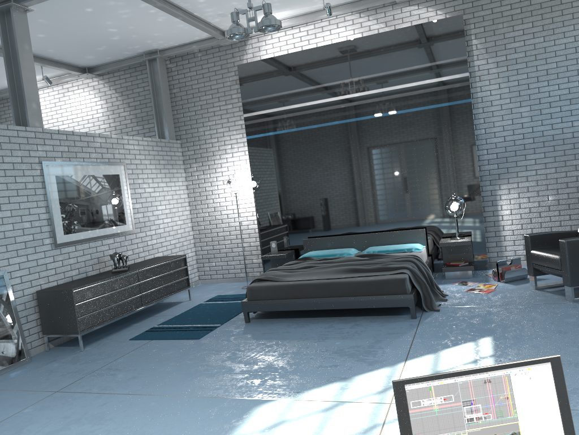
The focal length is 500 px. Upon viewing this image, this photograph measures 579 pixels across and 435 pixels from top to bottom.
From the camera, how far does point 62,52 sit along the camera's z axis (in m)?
7.87

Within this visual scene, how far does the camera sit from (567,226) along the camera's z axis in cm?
670

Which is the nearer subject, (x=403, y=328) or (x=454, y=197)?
(x=403, y=328)

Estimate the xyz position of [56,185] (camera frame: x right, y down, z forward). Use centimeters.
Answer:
(-276, -38, 595)

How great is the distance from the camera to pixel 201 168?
852cm

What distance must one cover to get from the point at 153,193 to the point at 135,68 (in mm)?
2536

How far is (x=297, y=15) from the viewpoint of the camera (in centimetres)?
744

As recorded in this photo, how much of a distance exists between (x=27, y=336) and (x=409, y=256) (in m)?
4.35

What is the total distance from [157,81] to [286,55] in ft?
7.53

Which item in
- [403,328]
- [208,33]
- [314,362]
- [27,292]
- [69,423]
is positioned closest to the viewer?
[69,423]

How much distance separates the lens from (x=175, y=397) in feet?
12.4

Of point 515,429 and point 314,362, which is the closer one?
point 515,429

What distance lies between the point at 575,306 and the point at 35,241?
18.6 feet

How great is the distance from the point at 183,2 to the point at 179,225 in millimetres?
3467

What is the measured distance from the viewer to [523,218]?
688 cm

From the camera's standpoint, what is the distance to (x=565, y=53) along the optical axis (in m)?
6.52

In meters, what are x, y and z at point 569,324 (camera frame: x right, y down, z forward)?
(2.41, 0.92, 4.32)

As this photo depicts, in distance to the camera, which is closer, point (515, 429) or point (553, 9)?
point (515, 429)

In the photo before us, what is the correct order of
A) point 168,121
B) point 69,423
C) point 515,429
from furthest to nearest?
point 168,121 → point 69,423 → point 515,429

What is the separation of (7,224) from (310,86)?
4.51m

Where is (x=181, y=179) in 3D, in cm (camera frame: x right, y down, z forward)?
(-184, -64, 851)

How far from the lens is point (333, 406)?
3.28 m

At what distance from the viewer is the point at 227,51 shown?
815cm
